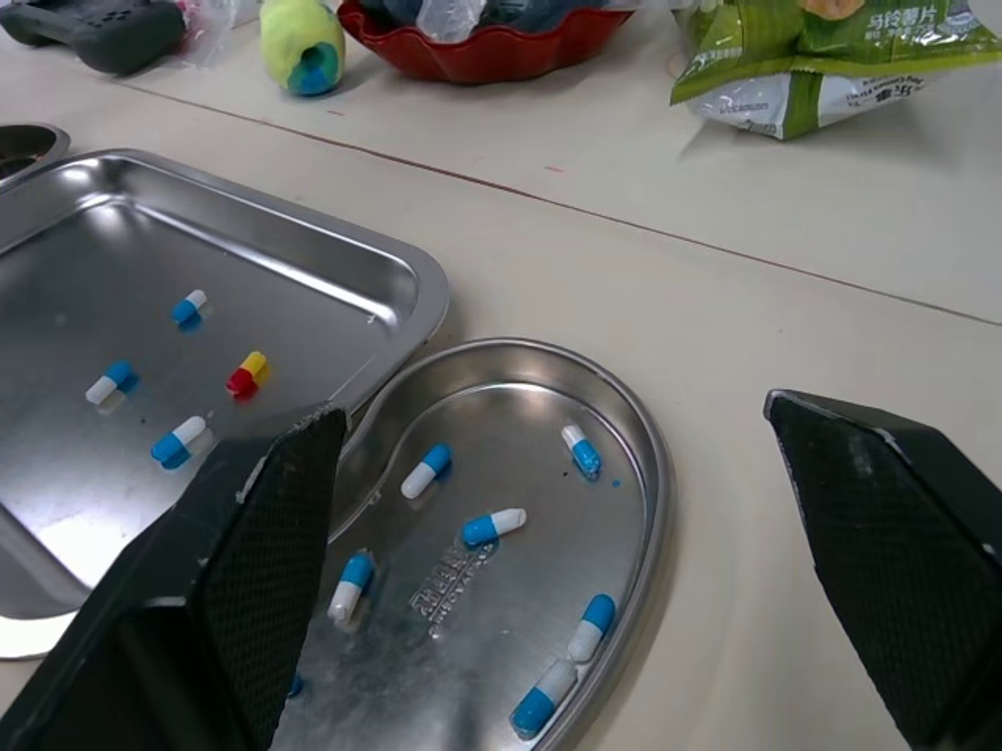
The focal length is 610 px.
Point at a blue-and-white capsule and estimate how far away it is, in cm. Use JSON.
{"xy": [600, 614], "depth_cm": 17.5}
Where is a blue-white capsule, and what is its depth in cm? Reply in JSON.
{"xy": [586, 457], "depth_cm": 21.1}
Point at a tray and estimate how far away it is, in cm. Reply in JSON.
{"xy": [426, 679], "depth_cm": 17.2}
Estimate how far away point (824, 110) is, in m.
0.324
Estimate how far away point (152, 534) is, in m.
0.062
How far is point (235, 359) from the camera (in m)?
0.274
